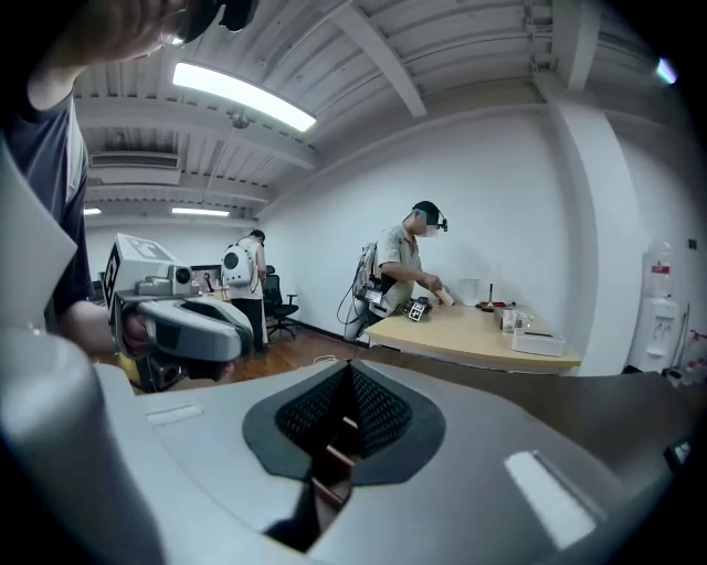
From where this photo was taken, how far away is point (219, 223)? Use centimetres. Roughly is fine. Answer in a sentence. Looking through the camera, point (219, 223) is about 363 centimetres away.
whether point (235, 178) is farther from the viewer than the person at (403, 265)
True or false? True.
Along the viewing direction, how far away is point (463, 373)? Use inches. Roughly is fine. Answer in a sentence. From where the picture was taken, point (463, 373) is about 17 inches away.
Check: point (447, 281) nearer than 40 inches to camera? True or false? False.
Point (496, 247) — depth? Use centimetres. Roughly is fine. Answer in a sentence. Measured from the camera, point (496, 247) is 117 centimetres away.
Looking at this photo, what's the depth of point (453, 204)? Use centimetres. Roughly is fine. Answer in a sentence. The distance between the lens and point (453, 204) is 136 centimetres.
